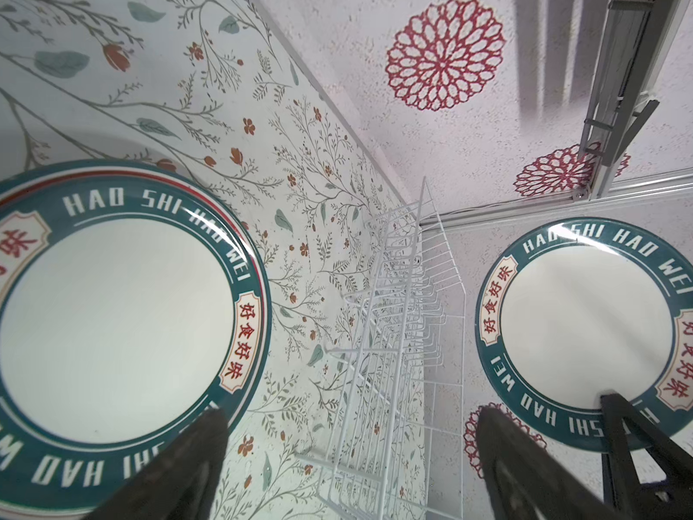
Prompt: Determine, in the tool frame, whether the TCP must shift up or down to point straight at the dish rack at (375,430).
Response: Shift down.

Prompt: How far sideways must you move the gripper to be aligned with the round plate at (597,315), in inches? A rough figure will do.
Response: 8 inches to the right, more or less.

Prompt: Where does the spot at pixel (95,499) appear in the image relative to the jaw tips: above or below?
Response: The spot at pixel (95,499) appears below the jaw tips in the image.

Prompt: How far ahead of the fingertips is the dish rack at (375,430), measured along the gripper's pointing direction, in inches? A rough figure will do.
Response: Something like 10 inches.

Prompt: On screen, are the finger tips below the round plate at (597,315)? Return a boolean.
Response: True.

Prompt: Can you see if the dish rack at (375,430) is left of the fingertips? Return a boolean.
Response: False

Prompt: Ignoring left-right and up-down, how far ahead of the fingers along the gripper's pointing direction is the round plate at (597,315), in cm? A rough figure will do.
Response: I'd say 14 centimeters.

